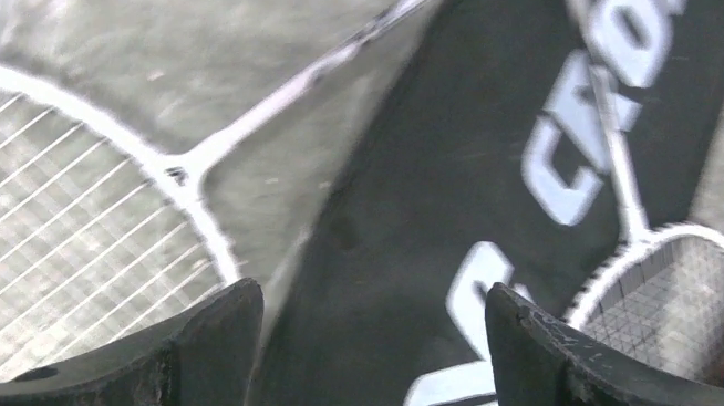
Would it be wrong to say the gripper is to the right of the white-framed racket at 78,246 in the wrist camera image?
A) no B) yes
A) no

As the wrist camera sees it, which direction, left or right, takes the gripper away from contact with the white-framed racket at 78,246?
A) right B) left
A) right

